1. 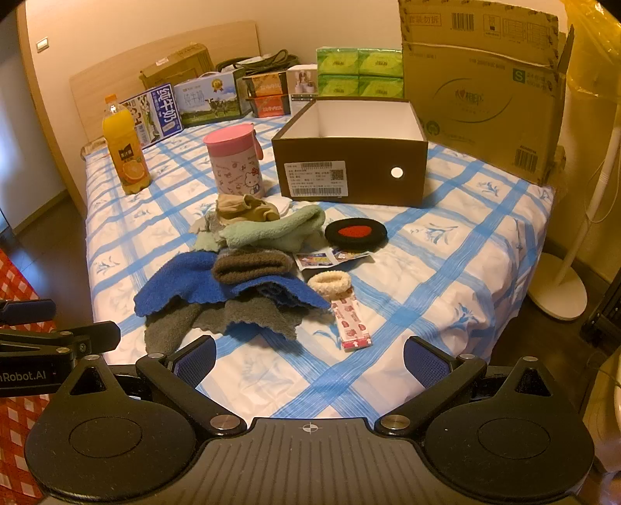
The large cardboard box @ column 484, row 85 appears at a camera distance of 455 millimeters.
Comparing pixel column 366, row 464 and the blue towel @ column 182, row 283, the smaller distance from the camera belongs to pixel column 366, row 464.
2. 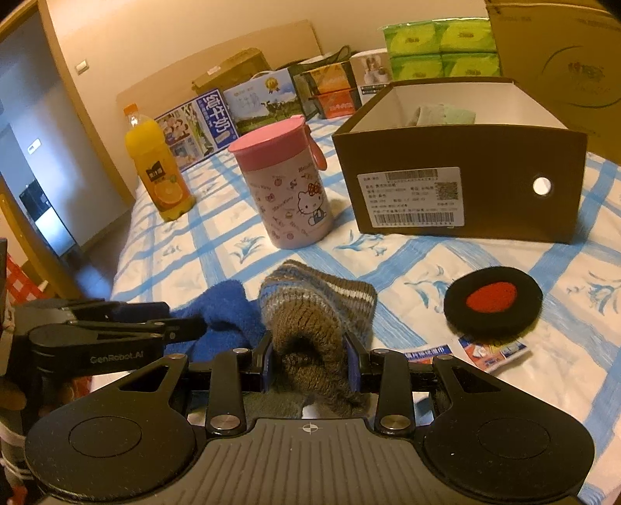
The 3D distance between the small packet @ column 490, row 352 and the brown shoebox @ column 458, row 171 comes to 155 millimeters.
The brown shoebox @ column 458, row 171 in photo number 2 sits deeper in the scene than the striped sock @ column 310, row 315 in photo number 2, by 97 millimeters.
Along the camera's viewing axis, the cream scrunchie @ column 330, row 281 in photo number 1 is 350 millimeters out.
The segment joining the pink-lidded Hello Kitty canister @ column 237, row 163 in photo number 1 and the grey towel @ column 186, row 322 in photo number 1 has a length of 275 millimeters.
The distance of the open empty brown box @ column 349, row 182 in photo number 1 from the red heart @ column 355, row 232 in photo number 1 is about 99 millimeters.
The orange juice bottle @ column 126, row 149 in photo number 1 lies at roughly 575 millimeters from the camera.
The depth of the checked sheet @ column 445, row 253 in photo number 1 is 375 millimeters.
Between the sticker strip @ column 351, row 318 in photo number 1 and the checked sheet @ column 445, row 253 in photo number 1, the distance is 174 millimeters.
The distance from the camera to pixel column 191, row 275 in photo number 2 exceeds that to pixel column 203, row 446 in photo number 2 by 327 millimeters.
